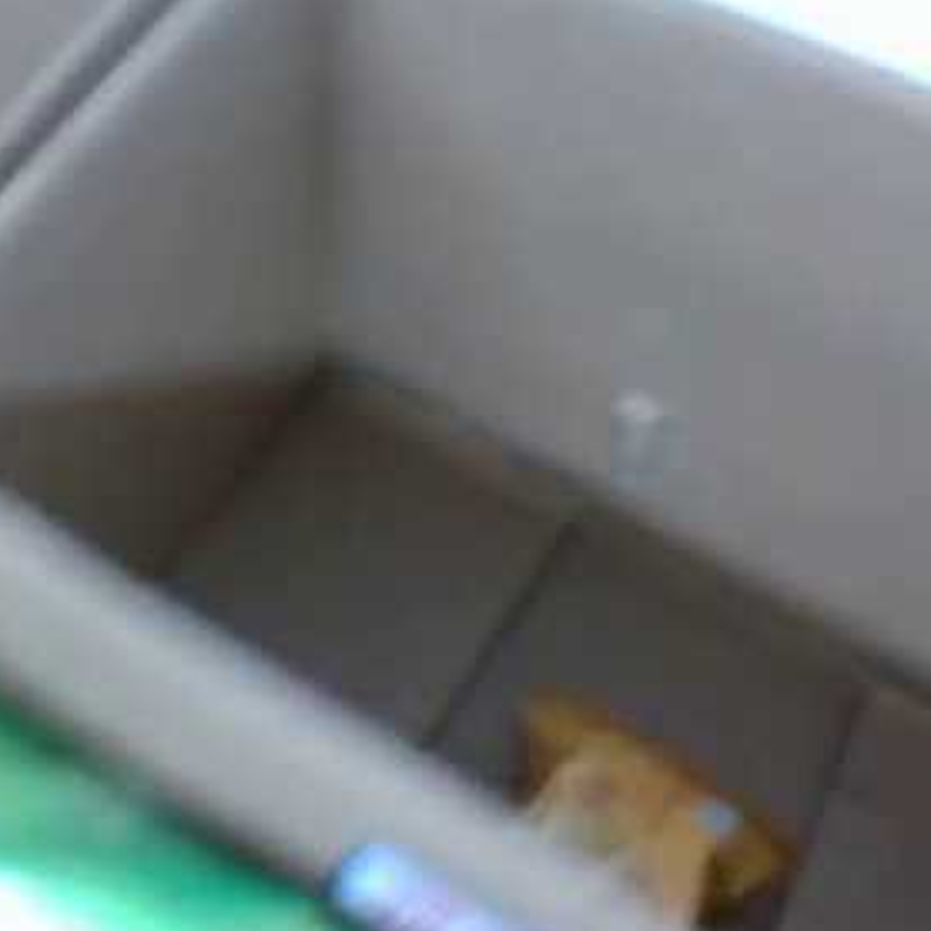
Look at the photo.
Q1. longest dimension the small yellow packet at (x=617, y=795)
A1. 6.4 centimetres

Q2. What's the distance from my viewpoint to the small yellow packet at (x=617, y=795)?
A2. 49.6 centimetres

